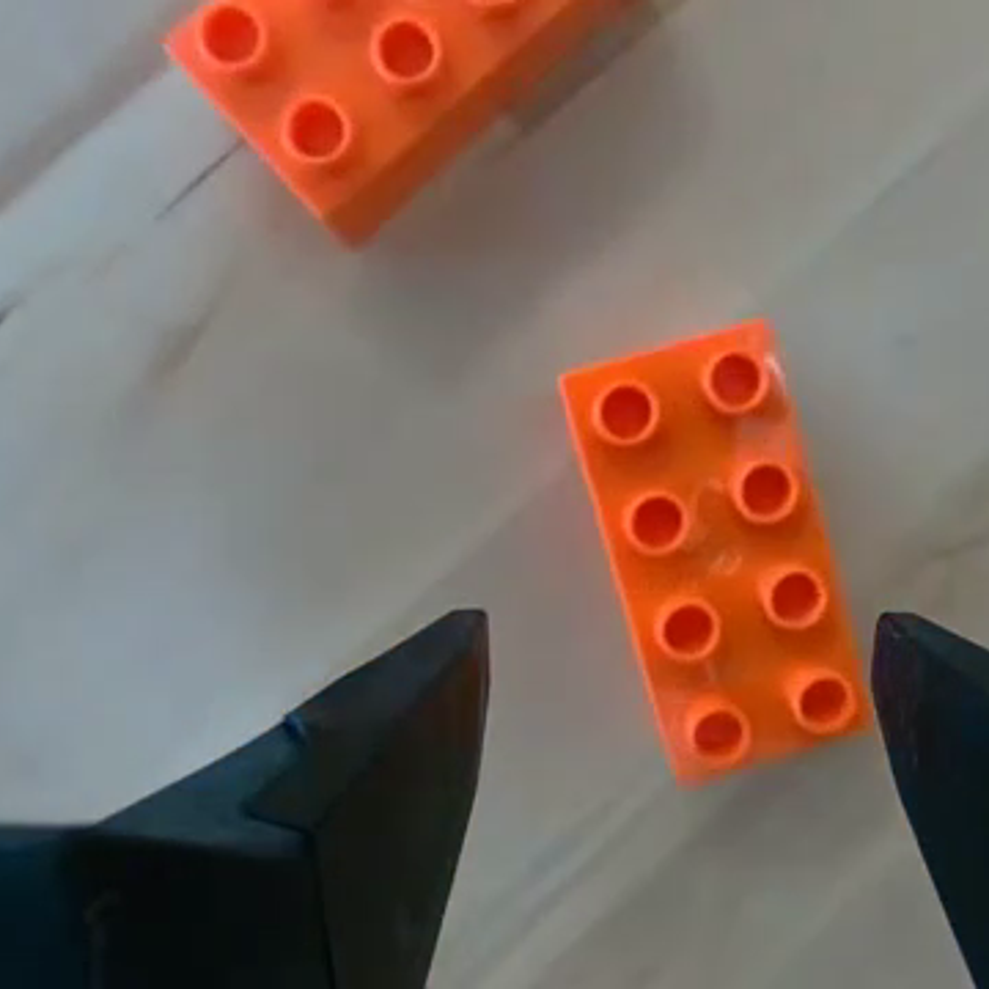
If fog creeps into the image from the top edge, which of the red-orange block at <679, 410> or the orange brick at <355, 83> is swallowed first?
The orange brick
Tap the red-orange block at <679, 410> on its right side, camera view. Does the red-orange block at <679, 410> end up closer or farther, relative to the orange brick at <355, 83>?
Closer
Numbering them 1 and 2 from the right in this photo, which gets number 1, the red-orange block at <679, 410> or the orange brick at <355, 83>?
The red-orange block
